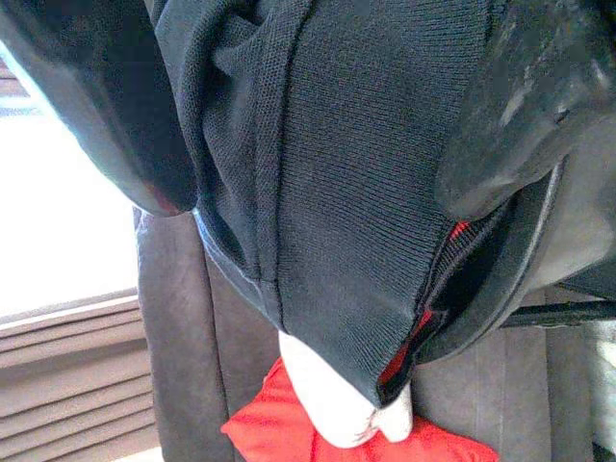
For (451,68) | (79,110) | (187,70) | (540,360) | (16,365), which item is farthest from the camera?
(16,365)

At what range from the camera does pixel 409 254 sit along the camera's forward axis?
102 millimetres

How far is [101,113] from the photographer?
0.06 m

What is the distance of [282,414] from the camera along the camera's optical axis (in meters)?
0.76

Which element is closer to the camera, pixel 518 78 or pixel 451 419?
pixel 518 78

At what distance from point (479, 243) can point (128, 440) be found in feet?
4.23

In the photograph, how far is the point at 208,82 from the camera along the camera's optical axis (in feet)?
0.38

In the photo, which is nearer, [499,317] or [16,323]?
[499,317]

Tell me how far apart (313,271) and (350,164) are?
4.1 cm

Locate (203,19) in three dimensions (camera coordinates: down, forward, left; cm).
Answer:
(-6.3, 10.9, 3.1)

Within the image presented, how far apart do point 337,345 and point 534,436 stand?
0.53 metres

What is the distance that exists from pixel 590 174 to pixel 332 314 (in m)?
0.09

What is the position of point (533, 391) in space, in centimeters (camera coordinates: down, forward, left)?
(21.2, 51.1, -30.6)

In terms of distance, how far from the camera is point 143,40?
0.224 ft

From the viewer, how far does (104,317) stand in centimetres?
111.4

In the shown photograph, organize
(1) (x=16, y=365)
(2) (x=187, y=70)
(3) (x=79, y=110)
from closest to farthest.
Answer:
(3) (x=79, y=110) < (2) (x=187, y=70) < (1) (x=16, y=365)

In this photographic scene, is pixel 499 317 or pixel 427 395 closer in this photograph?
pixel 499 317

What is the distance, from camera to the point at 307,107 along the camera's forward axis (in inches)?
4.25

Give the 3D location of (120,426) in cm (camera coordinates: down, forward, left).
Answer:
(55.6, 108.8, 54.7)

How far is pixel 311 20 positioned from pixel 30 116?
1274 mm

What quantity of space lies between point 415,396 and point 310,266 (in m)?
0.53

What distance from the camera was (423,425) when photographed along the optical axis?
557 mm

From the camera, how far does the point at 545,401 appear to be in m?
0.52
